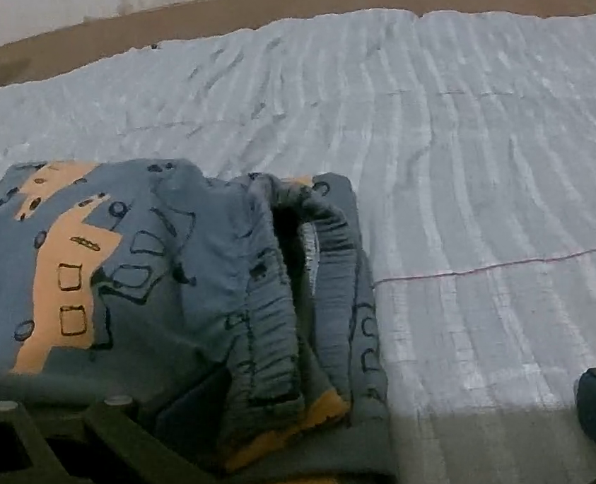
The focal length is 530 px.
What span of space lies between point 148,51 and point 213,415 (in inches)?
24.01

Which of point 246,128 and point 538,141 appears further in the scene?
point 246,128

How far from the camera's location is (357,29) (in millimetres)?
525

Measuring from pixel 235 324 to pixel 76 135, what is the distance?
0.35 metres

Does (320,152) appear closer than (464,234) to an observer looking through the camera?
No

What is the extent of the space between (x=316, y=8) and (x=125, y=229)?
941mm

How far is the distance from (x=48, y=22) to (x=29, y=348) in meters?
1.61

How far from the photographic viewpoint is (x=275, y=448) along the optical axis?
0.14m

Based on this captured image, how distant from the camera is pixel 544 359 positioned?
152 millimetres

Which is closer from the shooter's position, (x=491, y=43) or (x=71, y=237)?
(x=71, y=237)

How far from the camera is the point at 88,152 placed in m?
0.40

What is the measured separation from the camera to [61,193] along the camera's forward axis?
232mm

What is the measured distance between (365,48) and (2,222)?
0.35 meters

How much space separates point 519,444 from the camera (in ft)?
0.42

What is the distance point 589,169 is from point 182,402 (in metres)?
0.24

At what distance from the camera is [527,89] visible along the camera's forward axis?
14.39 inches

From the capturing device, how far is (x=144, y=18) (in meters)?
1.24

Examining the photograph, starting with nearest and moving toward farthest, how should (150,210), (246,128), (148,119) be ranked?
1. (150,210)
2. (246,128)
3. (148,119)

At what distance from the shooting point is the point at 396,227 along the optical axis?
0.24 m

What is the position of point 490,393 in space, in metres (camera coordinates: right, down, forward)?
(0.057, 0.046, 0.147)

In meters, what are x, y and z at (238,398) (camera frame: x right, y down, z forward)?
(-0.017, 0.041, 0.138)

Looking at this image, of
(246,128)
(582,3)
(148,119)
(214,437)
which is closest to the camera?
(214,437)

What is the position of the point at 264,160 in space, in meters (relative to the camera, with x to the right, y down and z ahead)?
(-0.021, -0.050, 0.325)
